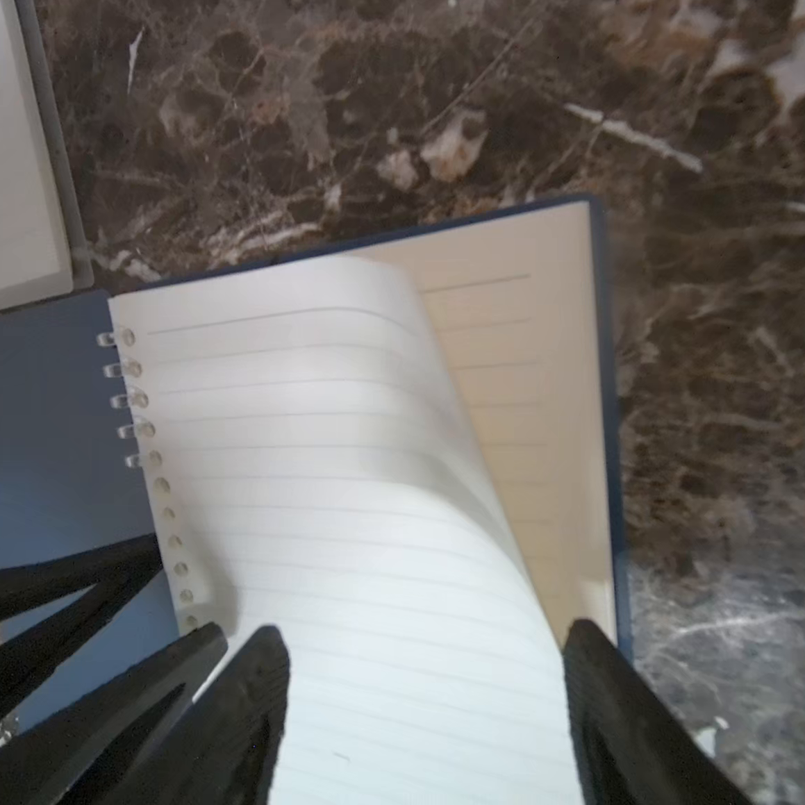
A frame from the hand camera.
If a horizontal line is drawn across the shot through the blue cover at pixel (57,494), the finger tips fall below it.
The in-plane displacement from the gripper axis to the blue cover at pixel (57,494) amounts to 0.158 m to the left and 0.041 m down.
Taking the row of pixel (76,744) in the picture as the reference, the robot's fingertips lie above it.
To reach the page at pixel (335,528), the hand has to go left.
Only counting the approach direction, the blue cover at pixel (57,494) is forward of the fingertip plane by 0.096 m.
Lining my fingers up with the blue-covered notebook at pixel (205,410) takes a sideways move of 0.070 m to the left.
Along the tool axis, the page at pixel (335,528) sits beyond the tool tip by 0.043 m.
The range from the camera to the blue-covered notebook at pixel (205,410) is 0.150 m.
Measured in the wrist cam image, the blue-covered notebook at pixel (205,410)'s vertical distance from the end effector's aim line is 0.014 m up.
